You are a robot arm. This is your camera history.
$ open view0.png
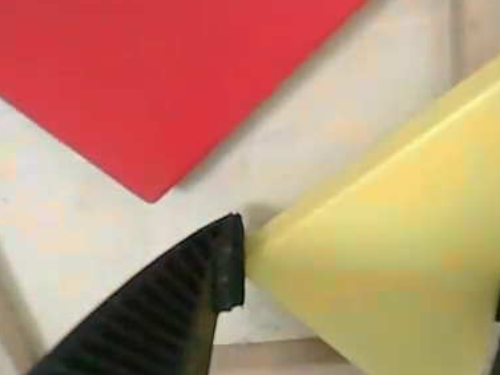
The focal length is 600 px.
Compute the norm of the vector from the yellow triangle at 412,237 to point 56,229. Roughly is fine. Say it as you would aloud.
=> Three inches
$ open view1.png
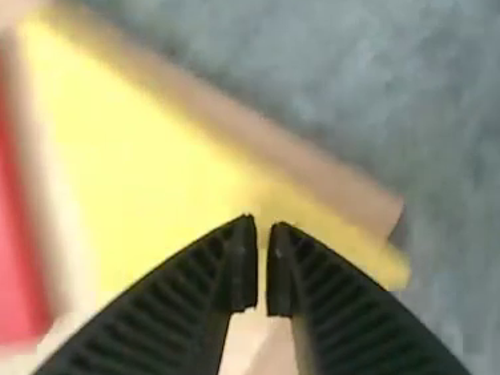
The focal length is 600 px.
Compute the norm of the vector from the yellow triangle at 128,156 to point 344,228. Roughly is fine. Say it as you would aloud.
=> Two inches
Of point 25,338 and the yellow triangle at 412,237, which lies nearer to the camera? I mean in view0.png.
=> The yellow triangle at 412,237
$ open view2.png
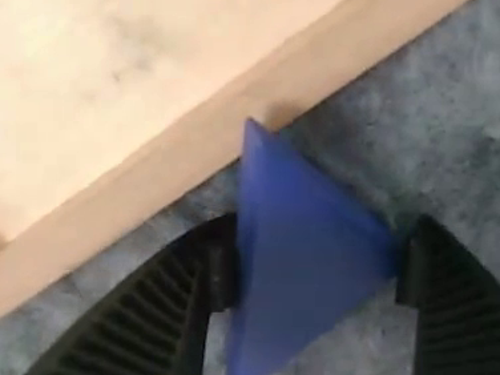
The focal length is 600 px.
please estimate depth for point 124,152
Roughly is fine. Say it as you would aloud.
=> Five inches
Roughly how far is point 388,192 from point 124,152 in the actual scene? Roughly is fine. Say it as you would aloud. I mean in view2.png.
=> Two inches
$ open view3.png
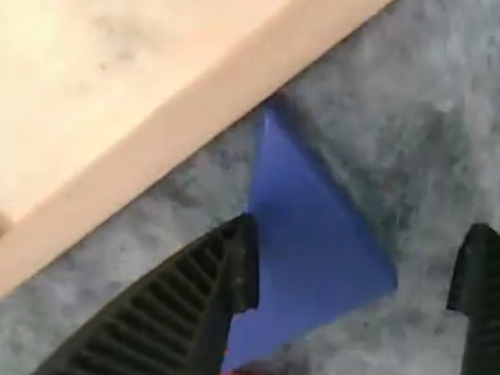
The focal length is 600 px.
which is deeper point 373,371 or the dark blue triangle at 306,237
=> Point 373,371
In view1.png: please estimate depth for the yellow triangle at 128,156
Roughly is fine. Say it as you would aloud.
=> Six inches
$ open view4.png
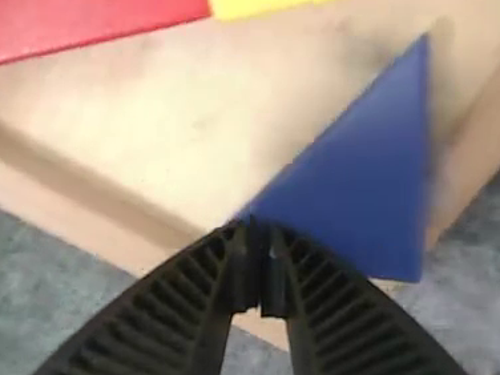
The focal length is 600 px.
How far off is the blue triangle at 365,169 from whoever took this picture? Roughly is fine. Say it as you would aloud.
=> Five inches
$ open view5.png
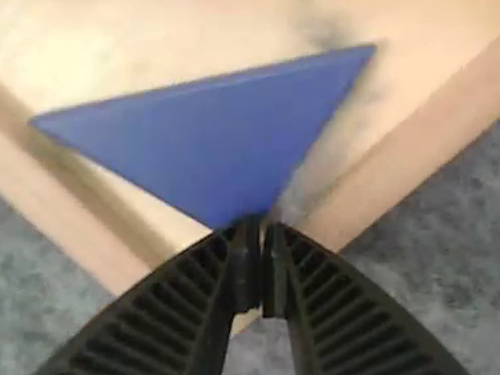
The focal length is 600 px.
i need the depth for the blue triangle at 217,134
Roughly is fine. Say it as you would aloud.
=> Five inches
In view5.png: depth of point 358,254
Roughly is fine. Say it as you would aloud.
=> Six inches
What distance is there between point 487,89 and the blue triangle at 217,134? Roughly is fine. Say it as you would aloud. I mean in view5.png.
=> Two inches
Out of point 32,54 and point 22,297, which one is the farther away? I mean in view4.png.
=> Point 22,297
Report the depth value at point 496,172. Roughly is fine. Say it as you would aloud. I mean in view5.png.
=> Five inches
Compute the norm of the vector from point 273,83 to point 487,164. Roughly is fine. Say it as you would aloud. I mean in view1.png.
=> Two inches
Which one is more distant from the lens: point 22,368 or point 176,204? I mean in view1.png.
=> Point 22,368
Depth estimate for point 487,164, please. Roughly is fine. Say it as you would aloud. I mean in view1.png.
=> Six inches
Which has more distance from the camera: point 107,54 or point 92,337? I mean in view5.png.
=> Point 107,54
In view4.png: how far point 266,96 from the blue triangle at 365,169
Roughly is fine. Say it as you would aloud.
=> One inch
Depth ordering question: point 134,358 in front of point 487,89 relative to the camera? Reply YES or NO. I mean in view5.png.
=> YES
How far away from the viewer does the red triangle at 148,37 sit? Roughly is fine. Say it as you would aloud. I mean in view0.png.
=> Four inches
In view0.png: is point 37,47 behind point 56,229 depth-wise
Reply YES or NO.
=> NO
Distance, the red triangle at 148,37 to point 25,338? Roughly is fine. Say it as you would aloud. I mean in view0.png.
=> Four inches
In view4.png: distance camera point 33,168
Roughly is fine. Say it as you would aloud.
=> Five inches
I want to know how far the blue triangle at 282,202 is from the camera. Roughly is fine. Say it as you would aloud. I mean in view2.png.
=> Four inches
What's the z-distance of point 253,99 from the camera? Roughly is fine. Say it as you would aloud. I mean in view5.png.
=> Five inches
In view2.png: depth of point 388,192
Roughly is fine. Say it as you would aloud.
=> Five inches
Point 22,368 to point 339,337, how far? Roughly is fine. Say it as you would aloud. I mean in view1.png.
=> Four inches
